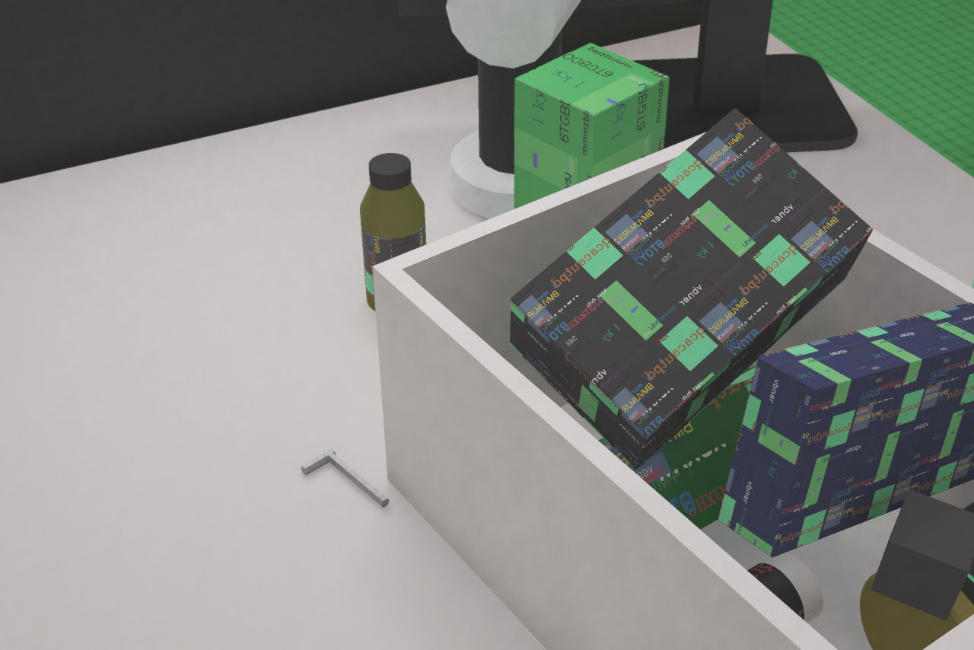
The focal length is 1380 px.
Is the bottle at (x=389, y=215) nearer to the point the photo was taken from than the monitor at (x=735, y=78)?
Yes
Is the point at (x=628, y=438) nearer to the point the photo was taken from than the hex key at (x=347, y=473)?
Yes
Is the point at (x=765, y=565) nearer to the point the photo was taken from than the block at (x=927, y=555)?
No
Is the point at (x=504, y=205) nearer to the point the photo was taken from than the point at (x=588, y=218)?
No
Is the point at (x=374, y=433) nearer to the point the photo was taken from than the point at (x=703, y=565)?
No
Looking at this photo, what's the depth of the point at (x=156, y=524)? Round it. Reply in plain English.
0.87 m.
Calculate the distance from the bottle at (x=389, y=215) to the point at (x=628, y=438). Round it. Reply in plain English.
I get 0.32 m.
